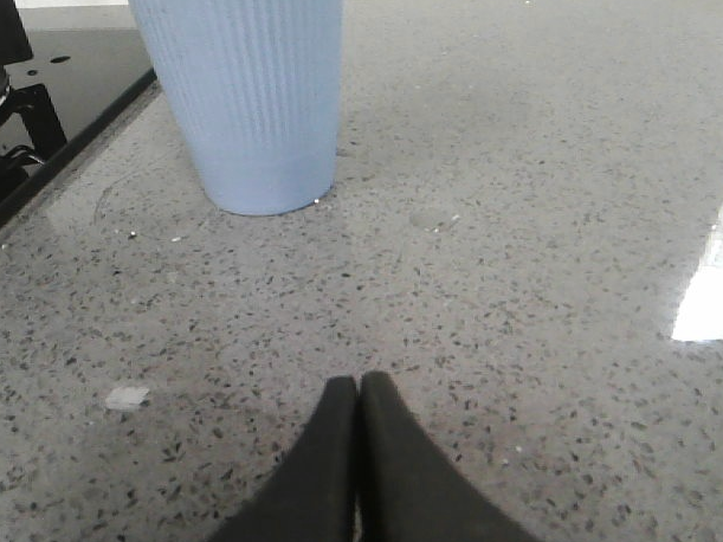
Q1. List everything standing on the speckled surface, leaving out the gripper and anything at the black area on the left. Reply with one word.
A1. Cup

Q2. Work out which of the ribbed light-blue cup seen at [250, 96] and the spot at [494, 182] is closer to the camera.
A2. the ribbed light-blue cup seen at [250, 96]

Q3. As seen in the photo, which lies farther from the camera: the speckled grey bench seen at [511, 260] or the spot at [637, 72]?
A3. the spot at [637, 72]

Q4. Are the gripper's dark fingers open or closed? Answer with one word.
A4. Closed

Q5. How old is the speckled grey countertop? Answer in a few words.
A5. Can't tell from the photo

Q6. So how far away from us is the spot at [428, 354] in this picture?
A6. ~17.1cm

